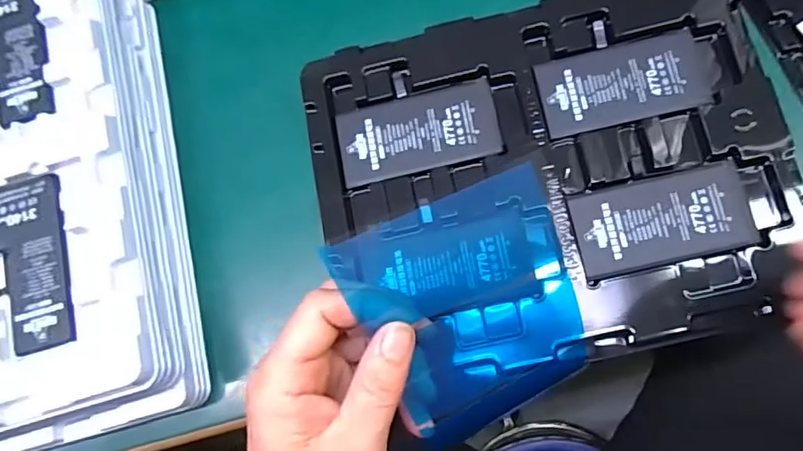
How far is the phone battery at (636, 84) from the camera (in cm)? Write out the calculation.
Edges: (541, 107), (717, 68)
Real size ≈ 10.9 cm
Size in pixels = sqrt((717 - 541)^2 + (107 - 68)^2) = 180 px
Focal length ≈ 520 px
Depth = focal length * real size / size in pixels = 520 * 10.9 / 180 = 31.5 cm
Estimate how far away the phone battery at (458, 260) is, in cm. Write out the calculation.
Edges: (376, 287), (531, 248)
Real size ≈ 9.3 cm
Size in pixels = sqrt((531 - 376)^2 + (287 - 248)^2) = 160 px
Depth = focal length * real size / size in pixels = 520 * 9.3 / 160 = 30.2 cm
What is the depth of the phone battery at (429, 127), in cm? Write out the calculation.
Edges: (339, 151), (497, 114)
Real size ≈ 10.0 cm
Size in pixels = sqrt((497 - 339)^2 + (151 - 114)^2) = 162 px
Depth = focal length * real size / size in pixels = 520 * 10.0 / 162 = 32.1 cm
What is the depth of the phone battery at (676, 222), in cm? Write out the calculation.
Edges: (575, 240), (747, 200)
Real size ≈ 10.1 cm
Size in pixels = sqrt((747 - 575)^2 + (240 - 200)^2) = 177 px
Depth = focal length * real size / size in pixels = 520 * 10.1 / 177 = 29.7 cm
